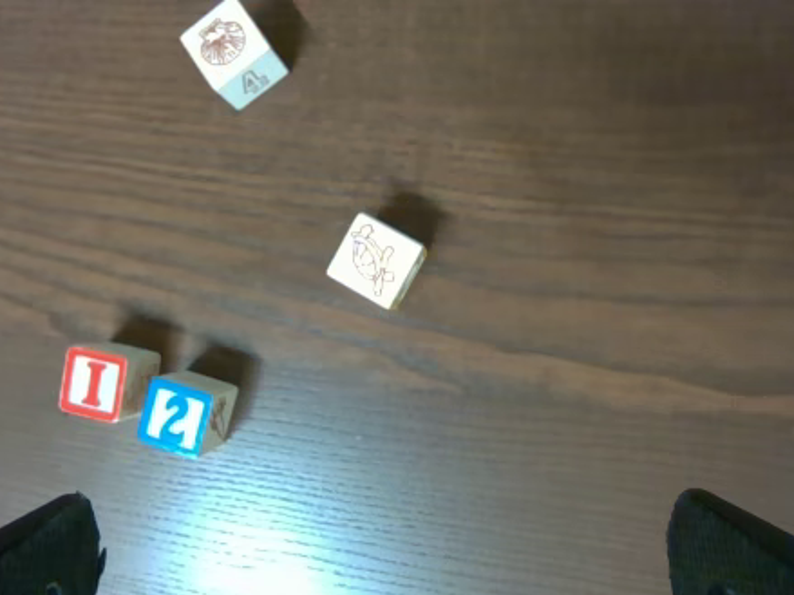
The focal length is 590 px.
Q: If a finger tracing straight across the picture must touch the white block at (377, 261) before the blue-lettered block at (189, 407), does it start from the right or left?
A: Right.
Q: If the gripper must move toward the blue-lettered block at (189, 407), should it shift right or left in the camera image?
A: Left.
